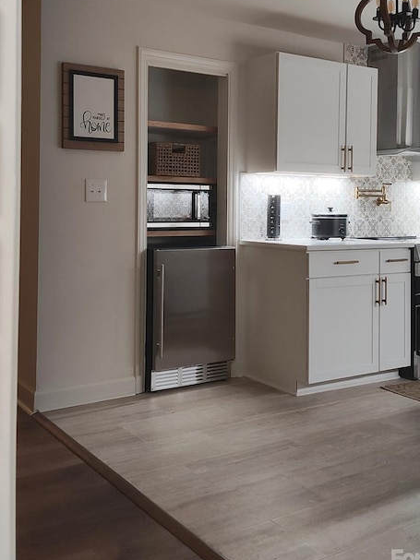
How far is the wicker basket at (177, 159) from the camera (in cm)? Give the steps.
Edges: (148, 159), (200, 160)
Real size ≈ 36.2 cm
Size in pixels = √((200 - 148)² + (160 - 159)²) = 52 px
Focal length ≈ 650 px
Depth = focal length × real size / size in pixels = 650 × 36.2 / 52 = 452.5 cm
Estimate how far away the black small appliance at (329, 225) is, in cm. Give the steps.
Edges: (310, 224), (348, 224)
Real size ≈ 28.4 cm
Size in pixels = 348 - 310 = 38 px
Depth = focal length × real size / size in pixels = 650 × 28.4 / 38 = 485.8 cm
